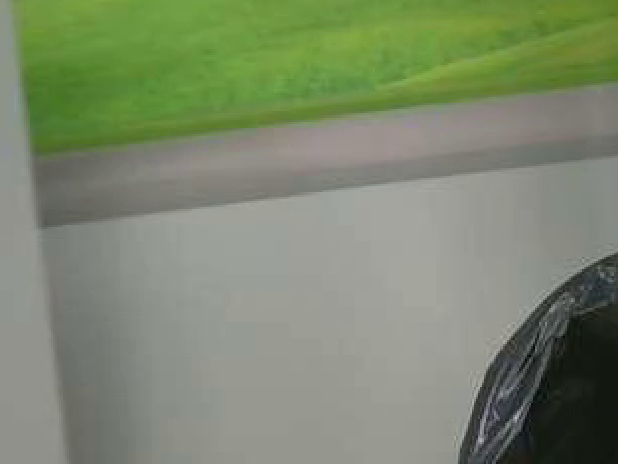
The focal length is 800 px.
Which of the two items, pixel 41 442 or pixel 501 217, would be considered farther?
pixel 501 217

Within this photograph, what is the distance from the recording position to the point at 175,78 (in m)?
1.00

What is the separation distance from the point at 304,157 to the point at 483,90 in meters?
0.22

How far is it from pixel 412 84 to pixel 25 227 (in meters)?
0.46

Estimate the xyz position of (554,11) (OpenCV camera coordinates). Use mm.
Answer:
(287, -258, 937)

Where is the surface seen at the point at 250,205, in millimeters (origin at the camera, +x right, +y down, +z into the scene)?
(-67, -29, 975)

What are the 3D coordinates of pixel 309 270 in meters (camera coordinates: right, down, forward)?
(0.001, 0.047, 0.957)

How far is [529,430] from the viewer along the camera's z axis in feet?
0.60

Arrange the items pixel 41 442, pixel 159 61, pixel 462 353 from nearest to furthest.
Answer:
pixel 41 442
pixel 462 353
pixel 159 61

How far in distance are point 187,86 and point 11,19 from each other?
0.27 m

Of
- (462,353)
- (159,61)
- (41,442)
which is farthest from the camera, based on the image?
(159,61)

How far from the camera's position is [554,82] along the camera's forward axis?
36.57 inches

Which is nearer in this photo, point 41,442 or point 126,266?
point 41,442

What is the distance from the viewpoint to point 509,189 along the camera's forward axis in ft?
3.04

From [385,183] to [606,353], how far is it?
0.74m

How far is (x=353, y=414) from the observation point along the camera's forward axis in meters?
0.93

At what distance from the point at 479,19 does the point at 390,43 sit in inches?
4.25

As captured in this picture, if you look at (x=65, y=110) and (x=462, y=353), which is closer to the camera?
(x=462, y=353)

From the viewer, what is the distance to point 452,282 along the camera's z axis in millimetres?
928

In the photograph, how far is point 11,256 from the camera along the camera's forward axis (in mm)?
688

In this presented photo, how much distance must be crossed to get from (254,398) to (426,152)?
355 millimetres

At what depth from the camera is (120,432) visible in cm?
97.6

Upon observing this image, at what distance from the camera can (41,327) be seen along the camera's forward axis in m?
0.72
